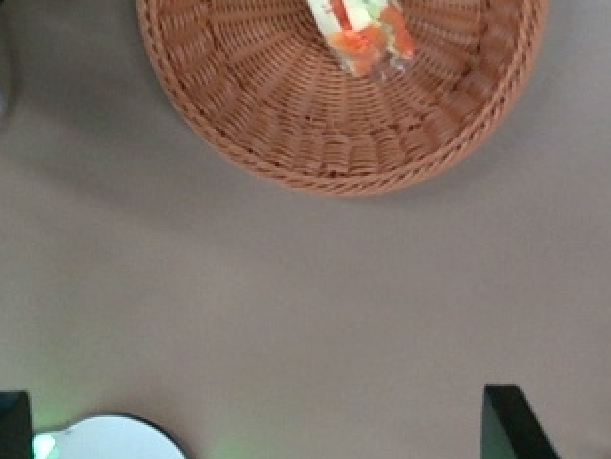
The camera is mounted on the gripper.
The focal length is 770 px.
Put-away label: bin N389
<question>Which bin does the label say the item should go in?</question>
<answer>N389</answer>
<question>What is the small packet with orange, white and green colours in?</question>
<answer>The basket</answer>
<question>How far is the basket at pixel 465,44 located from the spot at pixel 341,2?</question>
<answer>138 mm</answer>
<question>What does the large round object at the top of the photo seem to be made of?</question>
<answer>Woven wicker or wicker-like plastic</answer>
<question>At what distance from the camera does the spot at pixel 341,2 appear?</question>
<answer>475 mm</answer>
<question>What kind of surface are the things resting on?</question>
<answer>They are on a plain, smooth greyish-brown surface.</answer>
